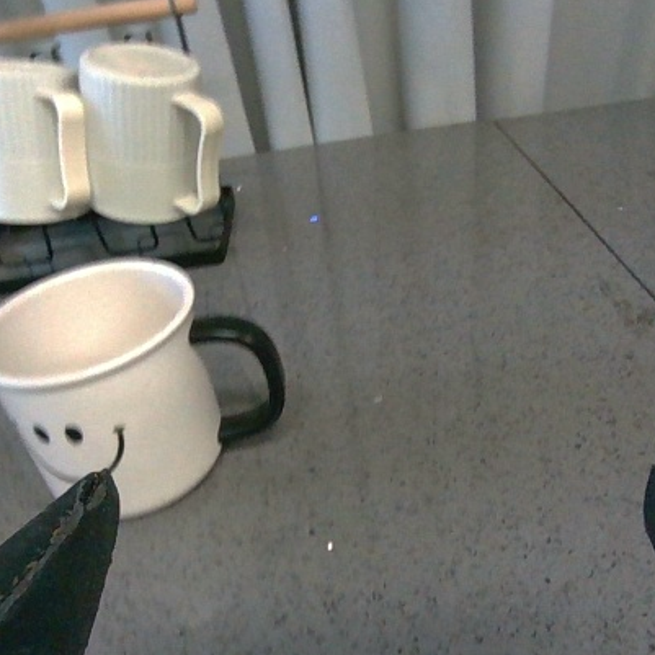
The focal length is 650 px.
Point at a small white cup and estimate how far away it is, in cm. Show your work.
Location: (18, 105)
Edge pixels: (14, 59), (35, 222)
Apparent size = √((35 - 14)² + (222 - 59)²) = 164 px
Physical size ≈ 10.5 cm
Depth = focal length · physical size / apparent size = 650 · 10.5 / 164 = 41.6 cm
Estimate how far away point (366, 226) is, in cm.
51.0
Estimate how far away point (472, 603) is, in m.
0.238
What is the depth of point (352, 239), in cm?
49.4
